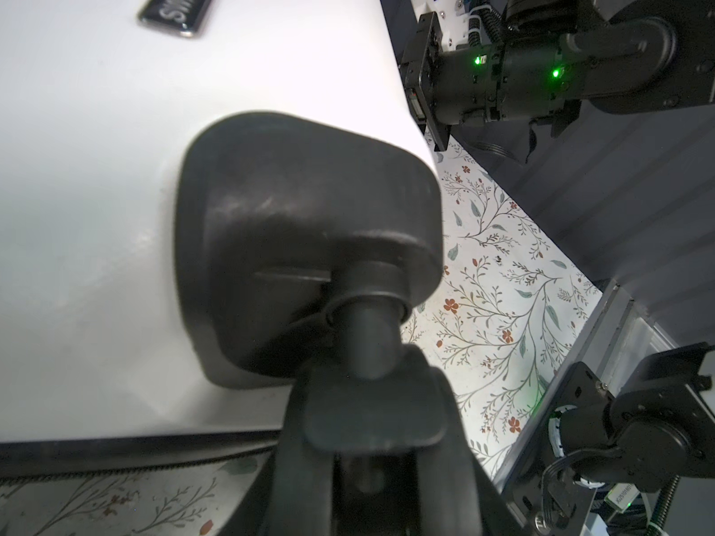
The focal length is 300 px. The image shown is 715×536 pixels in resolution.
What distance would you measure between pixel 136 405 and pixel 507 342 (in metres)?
0.366

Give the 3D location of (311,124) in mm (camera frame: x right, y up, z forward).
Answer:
(-11, 34, 76)

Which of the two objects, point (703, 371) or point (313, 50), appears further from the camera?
point (703, 371)

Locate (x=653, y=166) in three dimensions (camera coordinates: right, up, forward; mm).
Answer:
(412, 132, 399)

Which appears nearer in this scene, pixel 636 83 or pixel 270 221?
pixel 270 221

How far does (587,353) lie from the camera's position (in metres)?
0.386

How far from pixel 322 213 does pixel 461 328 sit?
0.311m

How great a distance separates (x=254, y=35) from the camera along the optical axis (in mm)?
94

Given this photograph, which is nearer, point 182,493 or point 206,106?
point 206,106

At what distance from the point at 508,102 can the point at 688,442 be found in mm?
264

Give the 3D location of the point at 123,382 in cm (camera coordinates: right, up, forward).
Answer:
(-5.6, -2.6, 7.5)

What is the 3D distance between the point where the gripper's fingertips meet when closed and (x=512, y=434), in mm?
278

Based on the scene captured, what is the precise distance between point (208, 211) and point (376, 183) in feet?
0.129

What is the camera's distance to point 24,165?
0.064m

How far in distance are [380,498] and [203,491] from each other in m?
0.209

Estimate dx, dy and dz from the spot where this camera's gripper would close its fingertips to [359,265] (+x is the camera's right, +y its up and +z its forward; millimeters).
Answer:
(-2, 52, -19)

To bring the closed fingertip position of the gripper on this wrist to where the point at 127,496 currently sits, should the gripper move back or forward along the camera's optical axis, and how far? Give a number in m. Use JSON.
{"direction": "forward", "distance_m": 0.105}

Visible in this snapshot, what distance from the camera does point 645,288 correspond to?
46.2 centimetres

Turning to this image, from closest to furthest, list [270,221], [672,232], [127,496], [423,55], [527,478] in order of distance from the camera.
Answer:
1. [270,221]
2. [127,496]
3. [423,55]
4. [527,478]
5. [672,232]

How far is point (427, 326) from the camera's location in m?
0.330

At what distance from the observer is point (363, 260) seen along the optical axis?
76 millimetres

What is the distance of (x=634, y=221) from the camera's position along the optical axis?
43.9 centimetres

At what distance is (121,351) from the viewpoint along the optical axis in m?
0.071

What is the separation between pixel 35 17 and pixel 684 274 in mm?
657

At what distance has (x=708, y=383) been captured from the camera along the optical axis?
194 mm

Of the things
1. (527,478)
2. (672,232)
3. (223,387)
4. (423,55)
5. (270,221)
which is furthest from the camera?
(672,232)

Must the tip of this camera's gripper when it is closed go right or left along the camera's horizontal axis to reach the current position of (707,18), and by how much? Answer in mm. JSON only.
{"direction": "right", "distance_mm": 177}
